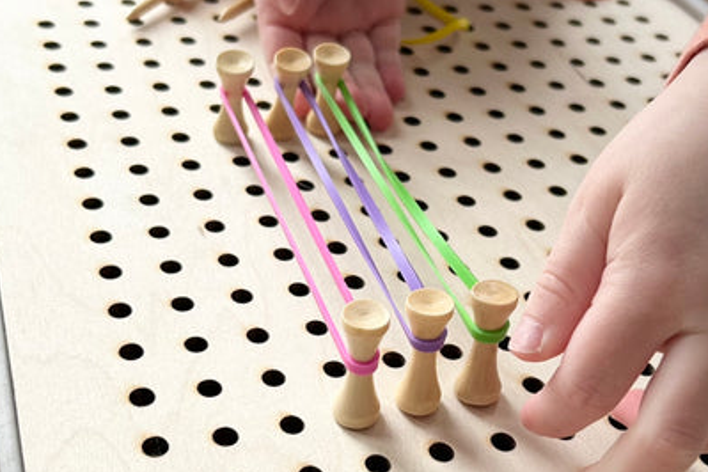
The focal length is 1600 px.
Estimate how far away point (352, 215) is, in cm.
46.6
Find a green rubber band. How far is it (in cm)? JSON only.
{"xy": [407, 204], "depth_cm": 45.6}
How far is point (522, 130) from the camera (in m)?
0.512
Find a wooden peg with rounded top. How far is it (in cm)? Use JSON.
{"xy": [485, 352], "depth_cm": 41.0}
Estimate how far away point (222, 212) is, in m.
0.459
